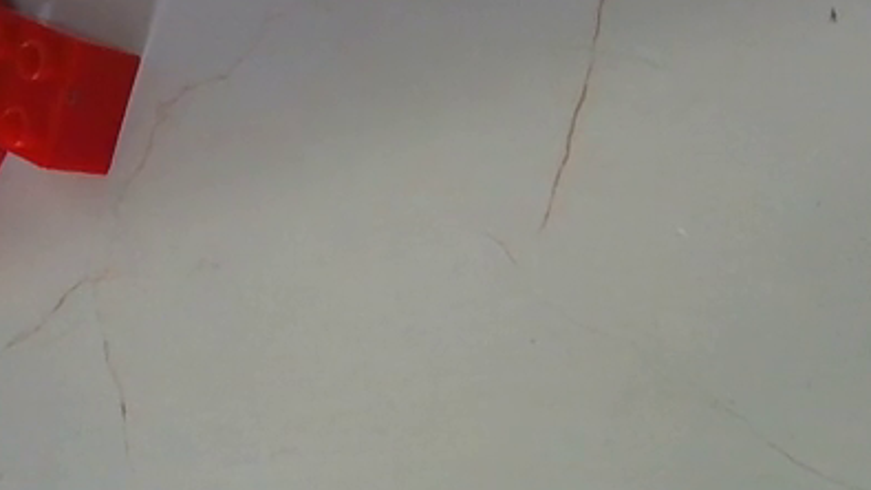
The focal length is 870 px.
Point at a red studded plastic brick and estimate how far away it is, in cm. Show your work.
Location: (45, 96)
Edge pixels: (19, 156), (62, 33)
Size in pixels = sqrt((62 - 19)^2 + (156 - 33)^2) = 130 px
Real size ≈ 3.1 cm
Depth = focal length * real size / size in pixels = 870 * 3.1 / 130 = 20.7 cm
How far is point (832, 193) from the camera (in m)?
0.15
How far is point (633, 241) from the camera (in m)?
0.17
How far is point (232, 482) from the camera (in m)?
0.21
